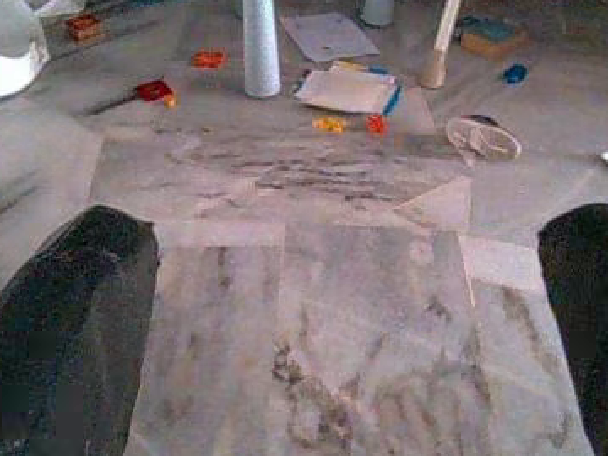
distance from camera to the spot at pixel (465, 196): 1298 millimeters
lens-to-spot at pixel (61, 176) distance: 1288 millimeters
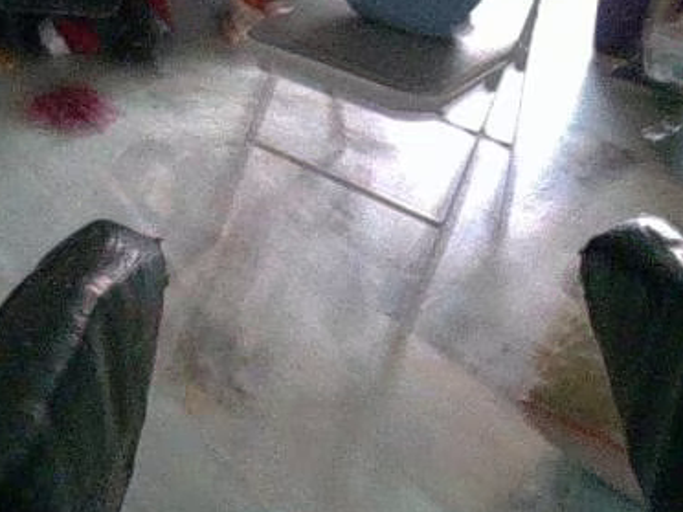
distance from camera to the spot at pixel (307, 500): 1012 millimeters
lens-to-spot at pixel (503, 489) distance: 1063 millimeters
